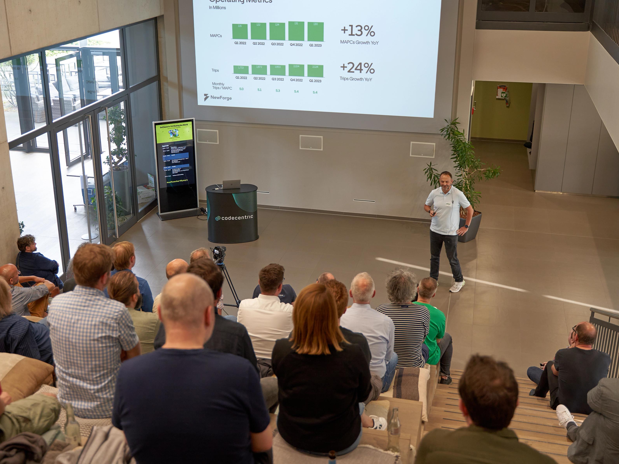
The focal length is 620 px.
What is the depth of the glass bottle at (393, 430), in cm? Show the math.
Edges: (395, 407), (392, 452)
Real size ~ 22.5 cm
Apparent size = sqrt((395 - 392)**2 + (452 - 407)**2) = 45 px
Distance from the camera = focal length * real size / apparent size = 620 * 22.5 / 45 = 310.0 cm
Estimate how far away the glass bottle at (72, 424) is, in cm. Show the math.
Edges: (68, 402), (74, 444)
Real size ~ 19.8 cm
Apparent size = sqrt((74 - 68)**2 + (444 - 402)**2) = 42 px
Distance from the camera = focal length * real size / apparent size = 620 * 19.8 / 42 = 292.3 cm
